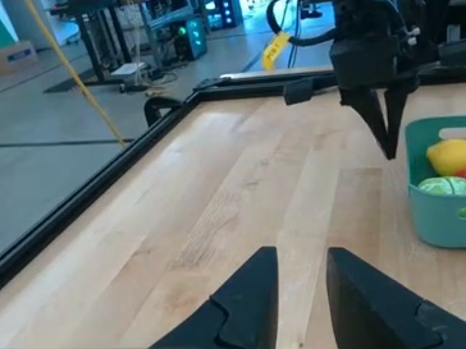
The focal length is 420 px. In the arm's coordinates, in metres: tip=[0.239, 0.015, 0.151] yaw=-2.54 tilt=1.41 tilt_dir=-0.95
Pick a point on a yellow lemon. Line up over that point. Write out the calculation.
Yellow lemon: at (456, 155)
Where the gripper would land: below the picture
Gap right in the picture ≈ 0.154 m
Gap up in the picture ≈ 0.274 m
Picture right, in the arm's axes = (cos(yaw), sin(yaw)) = (cos(-2.54), sin(-2.54)) = (-0.824, -0.566)
Picture up, in the arm's axes = (-sin(yaw), cos(yaw)) = (0.566, -0.824)
Move = gap right × picture right + gap up × picture up = 0.154 × (-0.824, -0.566) + 0.274 × (0.566, -0.824) = (0.028, -0.313) m
New position = tip + move = (0.239, 0.015) + (0.028, -0.313) = (0.267, -0.298) m
Distance to move = √(0.028² + (-0.313)²) = 0.314 m
Lined up to begin with (within 0.02 m)? 0.314 ≥ 0.02, so no
